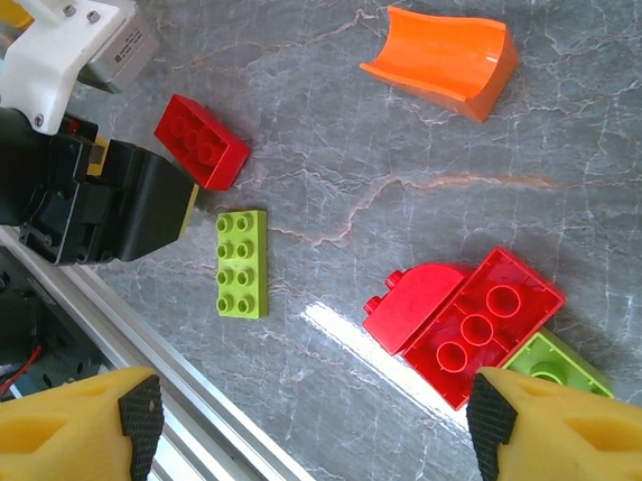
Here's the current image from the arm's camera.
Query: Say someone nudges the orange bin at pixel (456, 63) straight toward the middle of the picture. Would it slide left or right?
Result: left
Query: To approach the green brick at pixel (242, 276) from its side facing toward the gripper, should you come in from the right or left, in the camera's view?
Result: right
